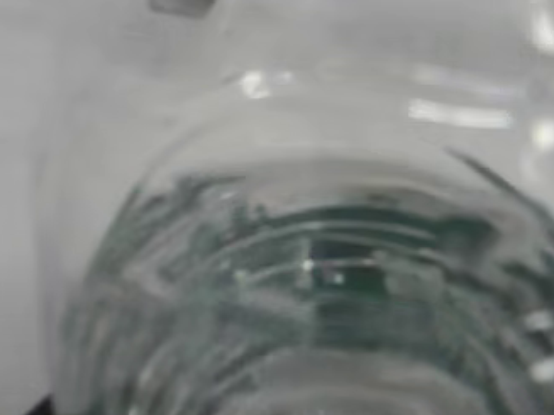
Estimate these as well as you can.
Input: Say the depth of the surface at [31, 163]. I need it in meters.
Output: 0.274 meters
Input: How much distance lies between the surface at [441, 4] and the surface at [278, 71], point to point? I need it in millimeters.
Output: 122 millimeters
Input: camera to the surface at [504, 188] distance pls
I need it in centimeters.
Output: 27.8 centimeters
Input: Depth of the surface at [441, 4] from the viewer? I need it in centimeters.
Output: 41.6 centimeters
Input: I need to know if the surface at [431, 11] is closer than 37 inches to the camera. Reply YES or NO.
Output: YES
